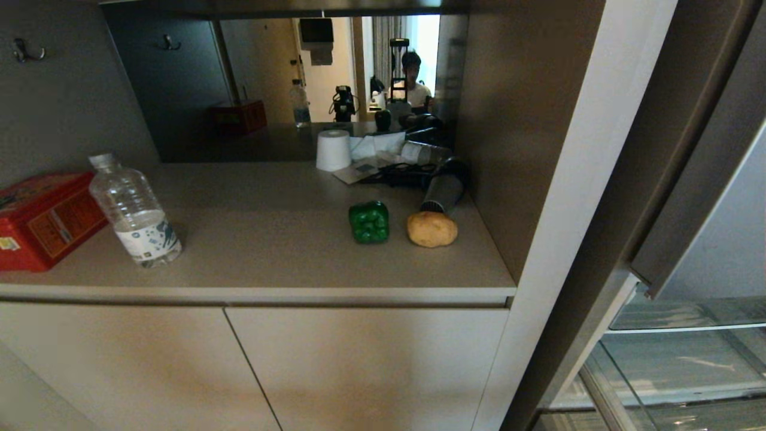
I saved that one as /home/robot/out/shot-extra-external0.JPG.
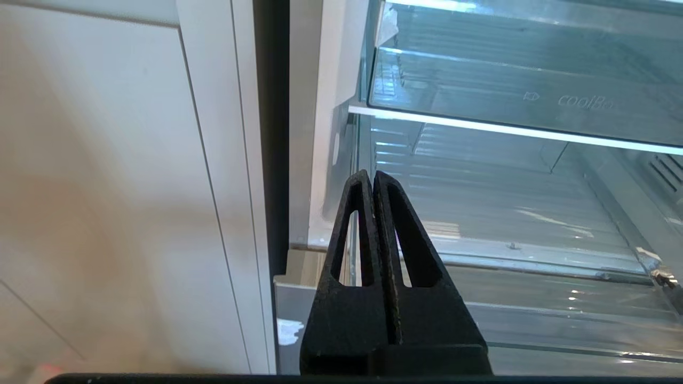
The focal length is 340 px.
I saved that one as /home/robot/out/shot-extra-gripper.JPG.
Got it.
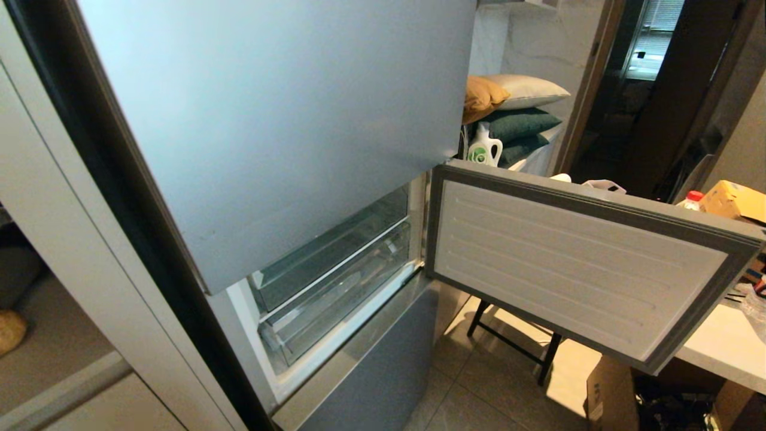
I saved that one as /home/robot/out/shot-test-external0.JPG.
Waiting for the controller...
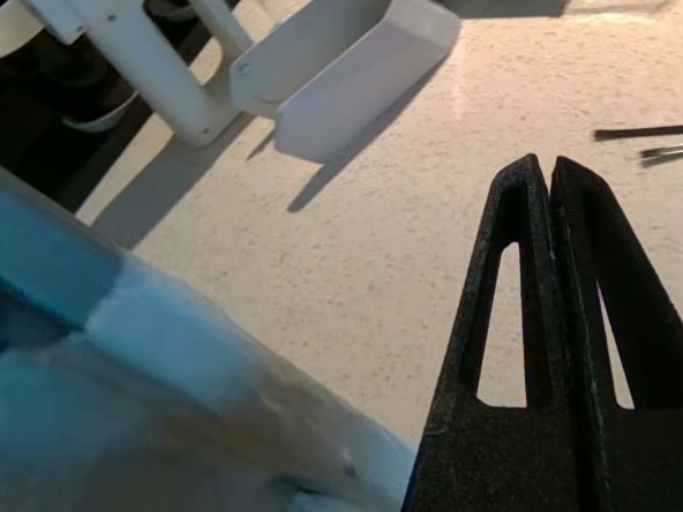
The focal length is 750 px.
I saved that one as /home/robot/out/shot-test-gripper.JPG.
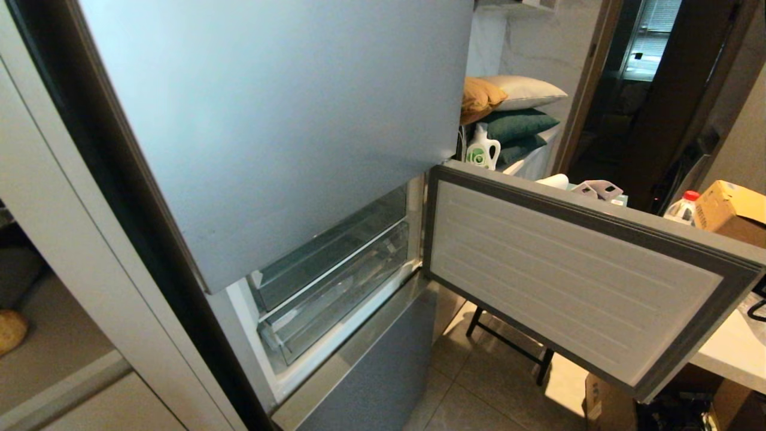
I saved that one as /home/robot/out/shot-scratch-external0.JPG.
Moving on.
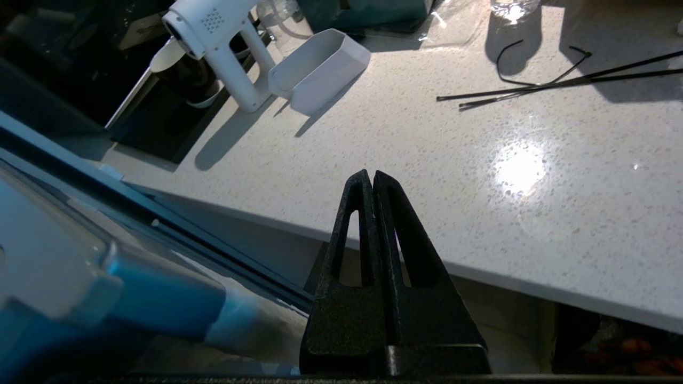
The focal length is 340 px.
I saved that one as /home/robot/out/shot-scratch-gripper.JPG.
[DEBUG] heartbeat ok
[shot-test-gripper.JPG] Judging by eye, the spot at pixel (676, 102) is 41.2 centimetres from the camera.
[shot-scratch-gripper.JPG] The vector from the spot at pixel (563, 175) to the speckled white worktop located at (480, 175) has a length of 8.3 centimetres.
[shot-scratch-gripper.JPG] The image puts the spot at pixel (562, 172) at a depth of 36.3 centimetres.
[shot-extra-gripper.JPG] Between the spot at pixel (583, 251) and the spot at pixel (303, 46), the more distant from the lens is the spot at pixel (583, 251).
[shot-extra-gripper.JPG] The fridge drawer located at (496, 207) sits 51.7 centimetres from the camera.
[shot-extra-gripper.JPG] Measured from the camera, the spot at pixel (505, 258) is 50.5 centimetres away.
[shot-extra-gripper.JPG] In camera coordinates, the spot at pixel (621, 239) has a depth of 52.8 centimetres.
